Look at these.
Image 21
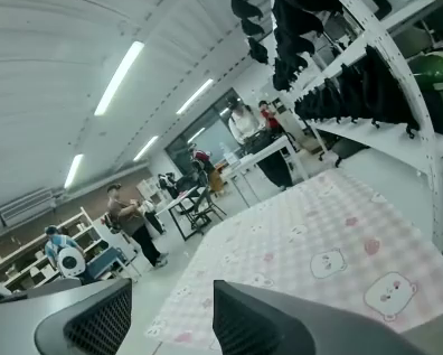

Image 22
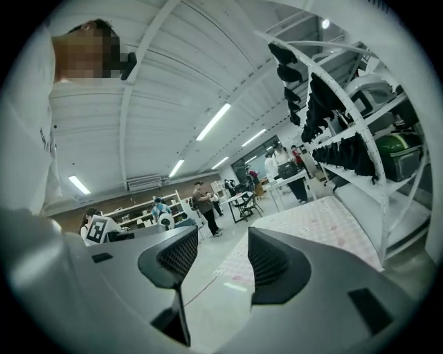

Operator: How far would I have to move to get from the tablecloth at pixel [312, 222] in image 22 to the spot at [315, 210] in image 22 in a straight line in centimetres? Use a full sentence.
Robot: The tablecloth at pixel [312, 222] in image 22 and the spot at [315, 210] in image 22 are 14 centimetres apart.
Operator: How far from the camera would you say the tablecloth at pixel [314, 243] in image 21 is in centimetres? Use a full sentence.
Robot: Seen from the camera, the tablecloth at pixel [314, 243] in image 21 lies at a depth of 43 centimetres.
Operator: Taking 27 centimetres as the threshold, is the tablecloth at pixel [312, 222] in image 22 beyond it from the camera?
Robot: yep
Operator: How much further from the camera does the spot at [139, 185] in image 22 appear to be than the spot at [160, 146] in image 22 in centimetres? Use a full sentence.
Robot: The depth of the spot at [139, 185] in image 22 exceeds that of the spot at [160, 146] in image 22 by 80 centimetres.
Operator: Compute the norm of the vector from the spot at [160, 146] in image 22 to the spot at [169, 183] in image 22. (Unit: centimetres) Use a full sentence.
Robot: From the spot at [160, 146] in image 22 to the spot at [169, 183] in image 22 it is 250 centimetres.
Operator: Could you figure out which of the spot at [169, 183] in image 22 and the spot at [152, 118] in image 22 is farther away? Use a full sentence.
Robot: Checking the spot at [169, 183] in image 22 against the spot at [152, 118] in image 22, the farther from the camera turns out to be the spot at [169, 183] in image 22.
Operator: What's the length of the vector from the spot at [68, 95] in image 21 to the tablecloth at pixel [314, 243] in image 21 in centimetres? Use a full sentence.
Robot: From the spot at [68, 95] in image 21 to the tablecloth at pixel [314, 243] in image 21 it is 306 centimetres.
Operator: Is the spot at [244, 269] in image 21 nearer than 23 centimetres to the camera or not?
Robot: nope
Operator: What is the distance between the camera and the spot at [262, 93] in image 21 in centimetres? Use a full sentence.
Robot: Seen from the camera, the spot at [262, 93] in image 21 lies at a depth of 537 centimetres.
